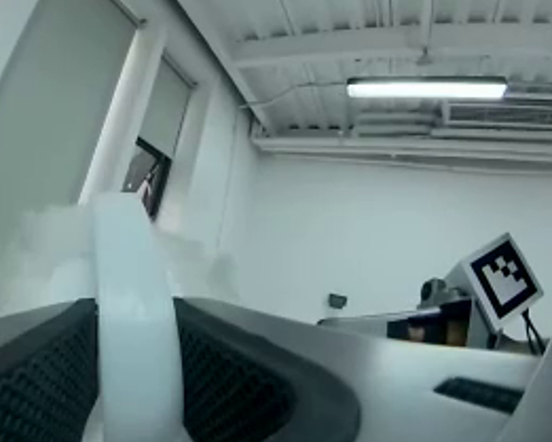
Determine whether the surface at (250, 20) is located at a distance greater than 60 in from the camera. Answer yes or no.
Yes
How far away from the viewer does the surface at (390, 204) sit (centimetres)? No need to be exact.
360 cm
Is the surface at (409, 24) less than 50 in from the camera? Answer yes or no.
No
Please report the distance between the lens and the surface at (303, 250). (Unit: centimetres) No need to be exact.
364 cm
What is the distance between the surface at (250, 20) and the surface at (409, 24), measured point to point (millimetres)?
1130 mm
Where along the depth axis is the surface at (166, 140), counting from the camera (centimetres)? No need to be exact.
228 cm
